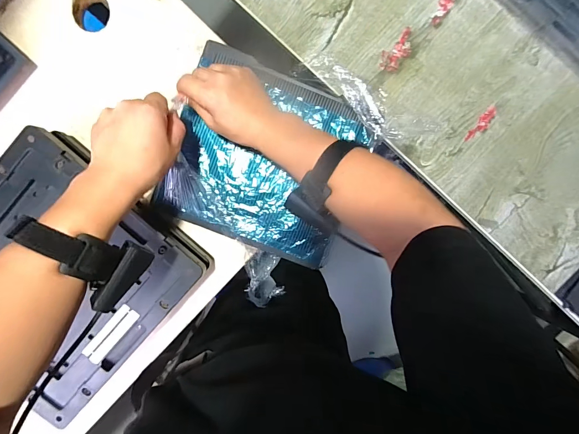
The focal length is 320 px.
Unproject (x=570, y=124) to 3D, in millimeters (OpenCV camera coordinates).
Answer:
(451, -149, 512)

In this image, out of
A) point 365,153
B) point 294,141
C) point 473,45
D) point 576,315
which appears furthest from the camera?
point 576,315

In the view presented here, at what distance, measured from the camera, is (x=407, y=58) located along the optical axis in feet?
1.66

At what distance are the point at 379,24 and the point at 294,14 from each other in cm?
13.4

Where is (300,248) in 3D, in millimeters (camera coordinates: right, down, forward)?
(15, 43, 440)

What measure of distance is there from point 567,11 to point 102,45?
660 millimetres

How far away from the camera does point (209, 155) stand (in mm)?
422

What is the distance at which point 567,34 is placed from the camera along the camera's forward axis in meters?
0.47

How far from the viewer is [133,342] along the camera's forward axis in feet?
1.36

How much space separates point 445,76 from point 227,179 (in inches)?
15.07

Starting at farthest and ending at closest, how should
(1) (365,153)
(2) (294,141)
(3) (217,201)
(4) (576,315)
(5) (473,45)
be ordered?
(4) (576,315)
(5) (473,45)
(3) (217,201)
(2) (294,141)
(1) (365,153)

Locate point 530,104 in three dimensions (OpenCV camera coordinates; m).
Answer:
(0.384, -0.179, 0.508)

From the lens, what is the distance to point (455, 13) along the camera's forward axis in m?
0.50

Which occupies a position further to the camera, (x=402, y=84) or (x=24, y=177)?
(x=402, y=84)

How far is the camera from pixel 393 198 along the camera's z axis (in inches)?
11.58

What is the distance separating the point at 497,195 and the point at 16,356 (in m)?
0.63

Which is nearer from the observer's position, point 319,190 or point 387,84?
point 319,190

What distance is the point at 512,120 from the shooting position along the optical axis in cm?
51.1

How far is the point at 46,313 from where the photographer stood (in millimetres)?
244

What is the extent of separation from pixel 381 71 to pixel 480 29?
166 millimetres

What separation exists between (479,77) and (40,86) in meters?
0.68

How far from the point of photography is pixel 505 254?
0.53 meters

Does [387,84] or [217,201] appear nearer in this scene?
[217,201]
